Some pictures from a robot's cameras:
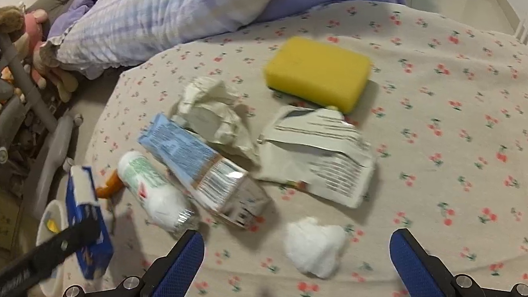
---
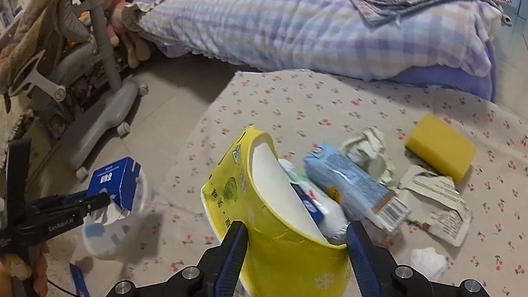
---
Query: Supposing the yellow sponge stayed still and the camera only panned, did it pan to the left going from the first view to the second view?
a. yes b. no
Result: a
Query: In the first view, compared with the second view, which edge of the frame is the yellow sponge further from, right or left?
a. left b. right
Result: b
